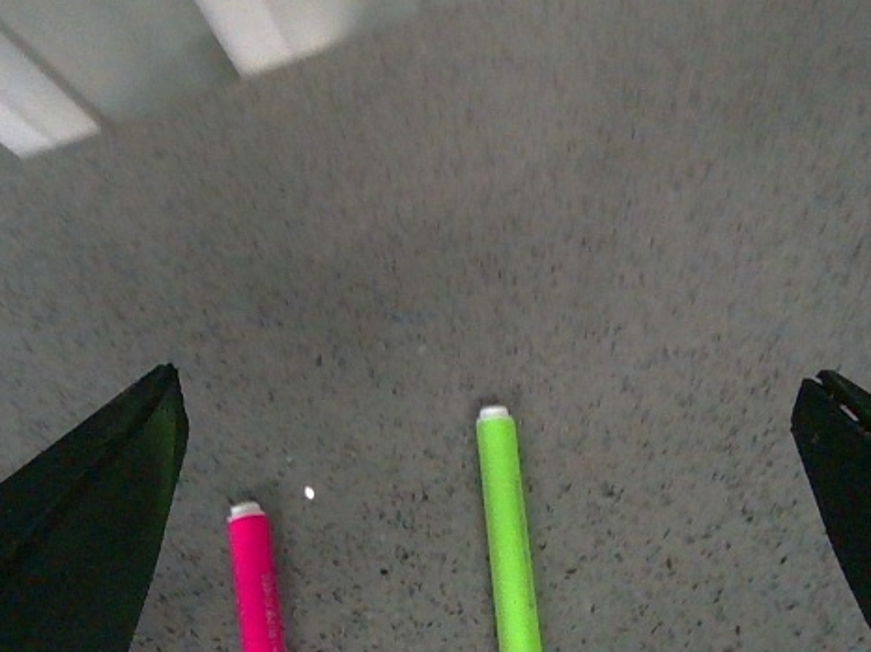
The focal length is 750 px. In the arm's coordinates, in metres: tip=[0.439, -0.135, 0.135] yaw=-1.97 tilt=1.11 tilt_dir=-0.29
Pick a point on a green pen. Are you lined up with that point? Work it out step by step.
Green pen: pixel (513, 578)
Where the gripper would land, going straight down: (551, 596)
Offset right in the picture ≈ -0.013 m
Offset up in the picture ≈ 0.004 m
Picture right, in the arm's axes = (cos(yaw), sin(yaw)) = (cos(-1.97), sin(-1.97)) = (-0.389, -0.921)
Picture up, in the arm's axes = (-sin(yaw), cos(yaw)) = (0.921, -0.389)
Move = offset right × picture right + offset up × picture up = -0.013 × (-0.389, -0.921) + 0.004 × (0.921, -0.389) = (0.009, 0.010) m
Target = tip + move = (0.439, -0.135) + (0.009, 0.010) = (0.448, -0.125) m
Distance to move = √(0.009² + 0.010²) = 0.013 m
Lined up (within 0.02 m)? 0.013 < 0.02, so yes
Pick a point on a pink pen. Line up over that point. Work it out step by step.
Pink pen: pixel (268, 636)
Where the gripper would land, going straight down: (551, 596)
Offset right in the picture ≈ -0.108 m
Offset up in the picture ≈ -0.015 m
Picture right, in the arm's axes = (cos(yaw), sin(yaw)) = (cos(-1.97), sin(-1.97)) = (-0.389, -0.921)
Picture up, in the arm's axes = (-sin(yaw), cos(yaw)) = (0.921, -0.389)
Move = offset right × picture right + offset up × picture up = -0.108 × (-0.389, -0.921) + (-0.015) × (0.921, -0.389) = (0.028, 0.105) m
Target = tip + move = (0.439, -0.135) + (0.028, 0.105) = (0.467, -0.030) m
Distance to move = √(0.028² + 0.105²) = 0.109 m
Lined up before moving (within 0.02 m)? 0.109 ≥ 0.02, so no
